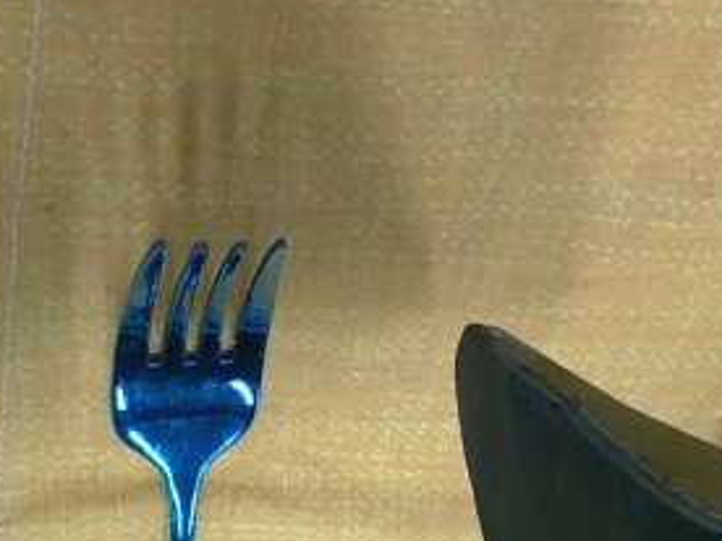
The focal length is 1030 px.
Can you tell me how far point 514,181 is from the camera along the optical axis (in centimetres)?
15.5

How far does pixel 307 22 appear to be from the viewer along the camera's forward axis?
0.434ft

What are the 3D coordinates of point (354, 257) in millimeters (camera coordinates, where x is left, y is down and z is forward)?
(1, -2, 155)

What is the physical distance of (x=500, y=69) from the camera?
0.471 feet

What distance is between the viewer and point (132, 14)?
126 mm

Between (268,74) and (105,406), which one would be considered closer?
(268,74)

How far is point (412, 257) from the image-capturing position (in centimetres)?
15.8

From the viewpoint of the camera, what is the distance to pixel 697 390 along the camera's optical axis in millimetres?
188

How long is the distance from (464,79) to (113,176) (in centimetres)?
5.0

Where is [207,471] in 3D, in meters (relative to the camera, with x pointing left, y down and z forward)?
(0.026, 0.034, 0.171)

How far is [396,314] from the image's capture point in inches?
6.42

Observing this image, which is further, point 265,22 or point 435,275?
point 435,275

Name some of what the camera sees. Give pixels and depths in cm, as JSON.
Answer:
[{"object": "fork", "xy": [179, 537], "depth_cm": 17.8}]

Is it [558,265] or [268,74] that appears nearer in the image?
[268,74]

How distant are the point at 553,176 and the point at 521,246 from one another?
0.012 meters

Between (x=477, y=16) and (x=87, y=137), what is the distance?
54 millimetres

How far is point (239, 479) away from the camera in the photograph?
0.174 m

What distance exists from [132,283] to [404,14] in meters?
0.054
